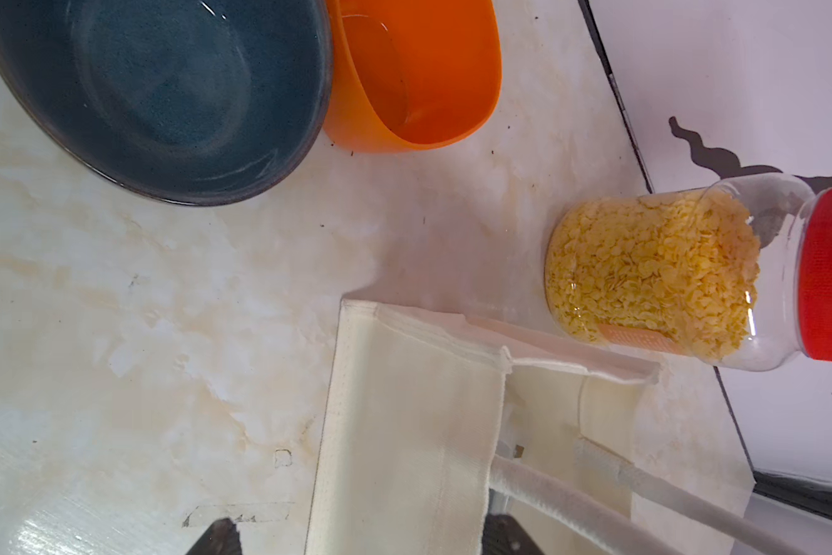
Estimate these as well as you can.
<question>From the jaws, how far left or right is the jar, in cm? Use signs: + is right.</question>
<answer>+27.2</answer>
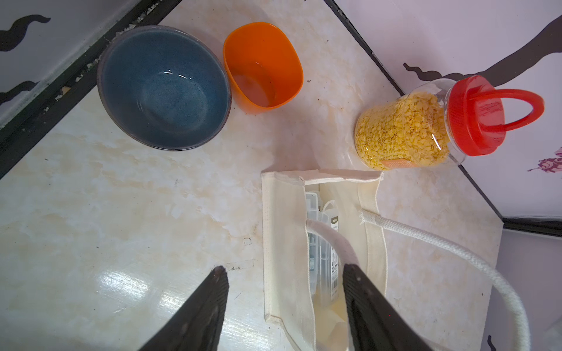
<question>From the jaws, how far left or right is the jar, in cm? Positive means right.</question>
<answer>+24.1</answer>
